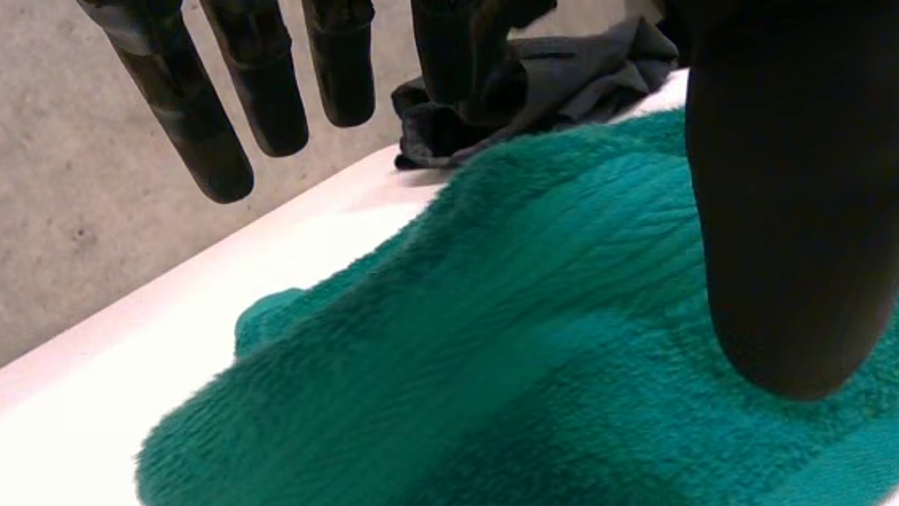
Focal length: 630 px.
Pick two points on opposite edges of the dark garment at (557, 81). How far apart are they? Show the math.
Physical size ~ 26.4 cm
Endpoints: (404, 128), (673, 46)
Apparent size = sqrt((673 - 404)**2 + (128 - 46)**2) = 281 px
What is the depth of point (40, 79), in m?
0.611
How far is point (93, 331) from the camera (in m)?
0.573
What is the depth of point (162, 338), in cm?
46.6
